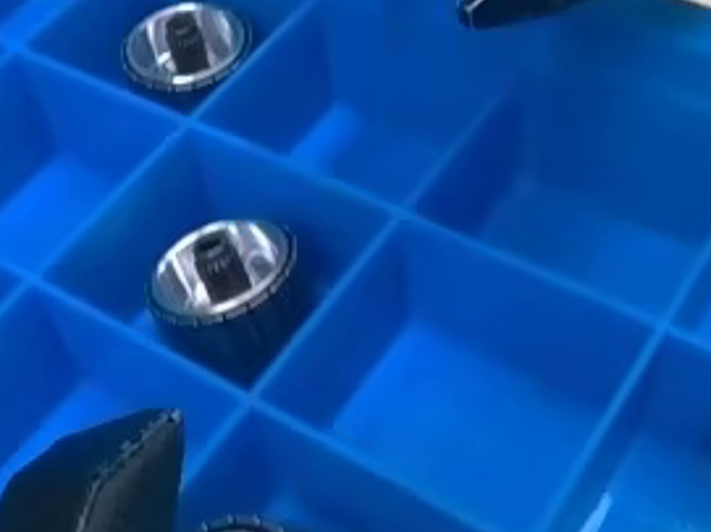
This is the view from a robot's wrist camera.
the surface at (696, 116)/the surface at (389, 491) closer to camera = surface at (389, 491)
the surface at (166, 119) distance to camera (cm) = 23.5
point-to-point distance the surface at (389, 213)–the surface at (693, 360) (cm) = 6.5
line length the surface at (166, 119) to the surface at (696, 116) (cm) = 11.4
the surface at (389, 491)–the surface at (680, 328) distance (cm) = 6.0
